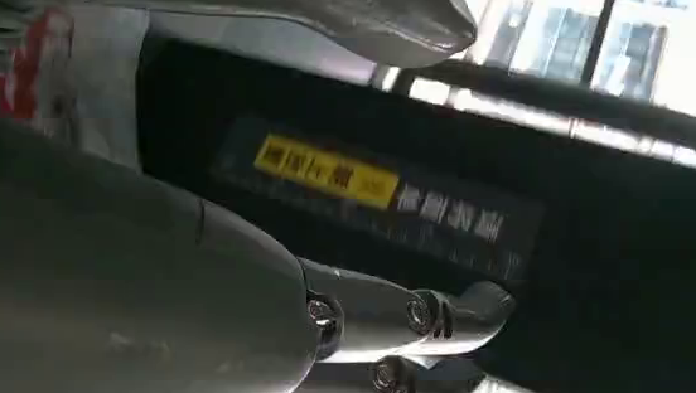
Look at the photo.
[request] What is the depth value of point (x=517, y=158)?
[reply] 314 mm
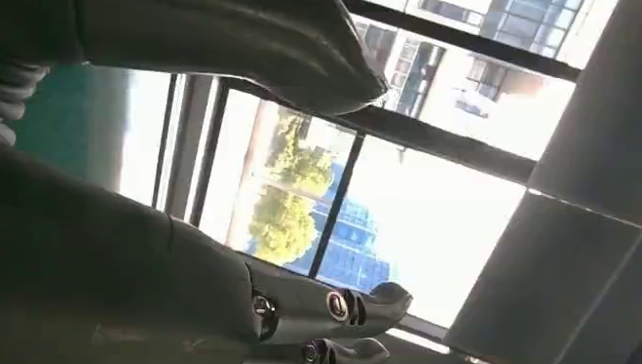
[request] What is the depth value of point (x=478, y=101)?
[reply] 2649 mm
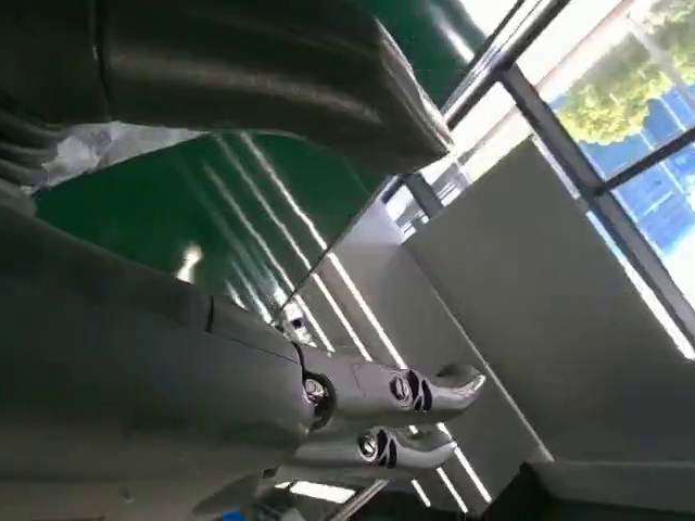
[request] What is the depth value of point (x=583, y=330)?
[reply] 2947 mm
